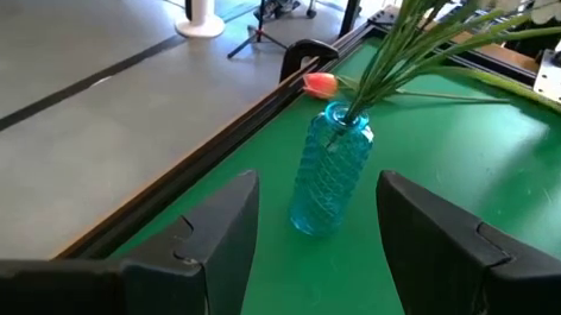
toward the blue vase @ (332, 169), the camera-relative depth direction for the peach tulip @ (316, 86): closer
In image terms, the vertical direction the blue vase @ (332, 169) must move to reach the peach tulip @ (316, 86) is up.
